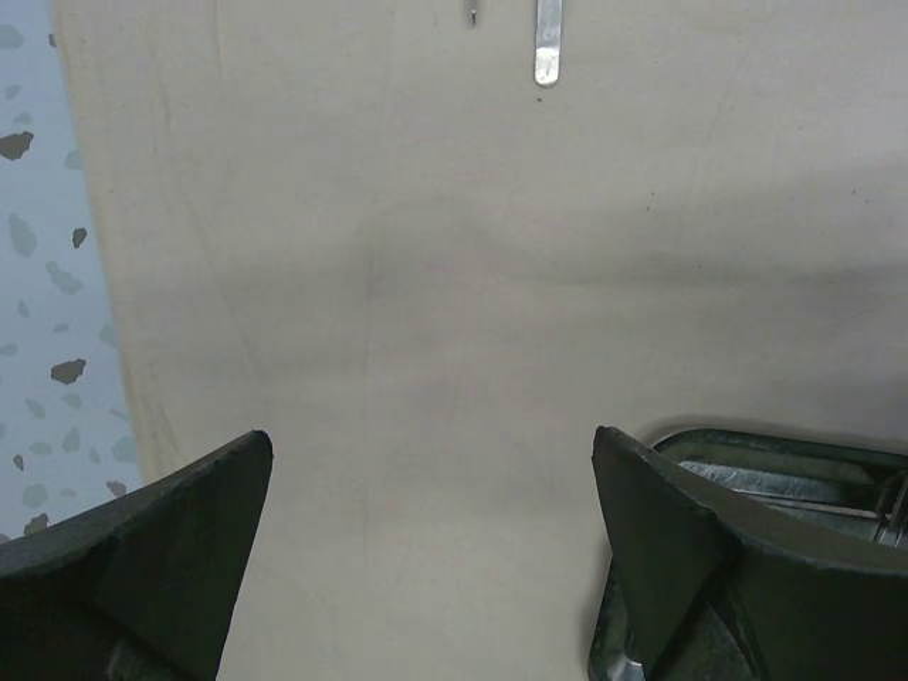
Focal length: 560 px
- For this frame, decide whether the end effector is aligned with the beige cloth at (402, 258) to within 0.03 meters. Yes or no?
- No.
